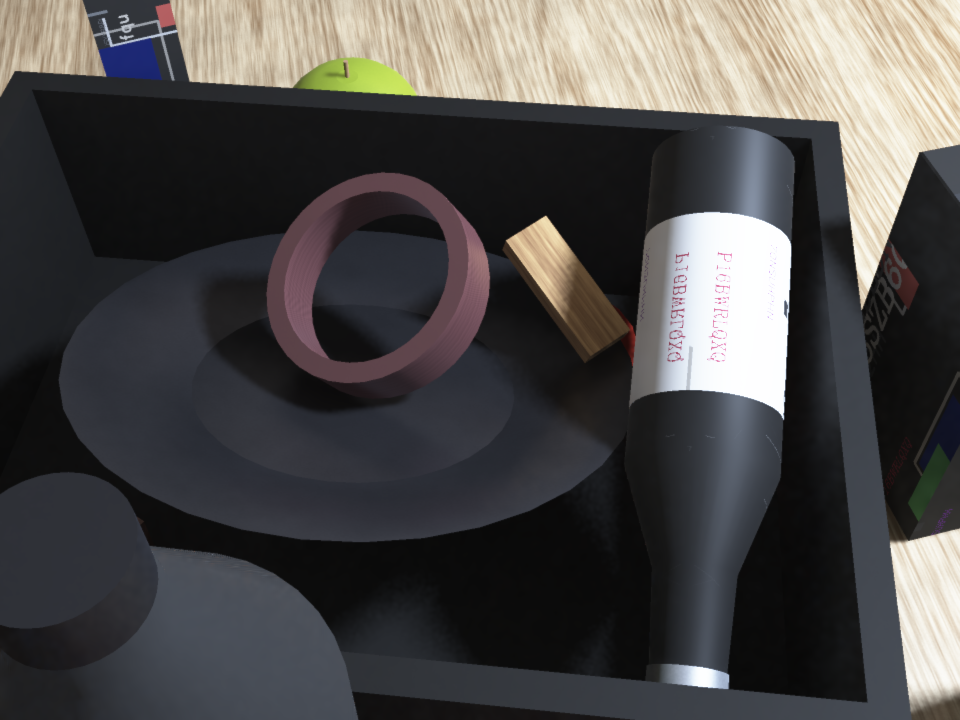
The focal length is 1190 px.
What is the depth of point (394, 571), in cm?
54.3
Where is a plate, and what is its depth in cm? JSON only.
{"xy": [318, 449], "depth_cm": 47.3}
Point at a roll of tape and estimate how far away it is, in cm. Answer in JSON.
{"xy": [323, 238], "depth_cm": 52.3}
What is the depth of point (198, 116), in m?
0.581
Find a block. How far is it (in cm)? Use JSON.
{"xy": [565, 289], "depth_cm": 52.2}
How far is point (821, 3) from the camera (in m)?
0.819
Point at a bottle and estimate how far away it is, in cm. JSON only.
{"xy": [708, 383], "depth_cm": 44.5}
